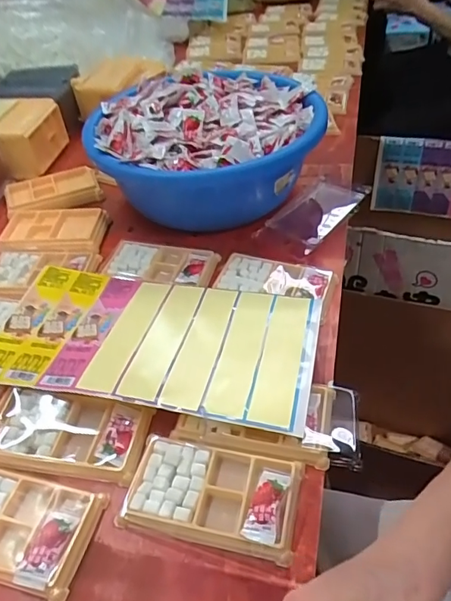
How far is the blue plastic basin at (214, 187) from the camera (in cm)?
67.3
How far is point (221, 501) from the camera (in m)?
0.373
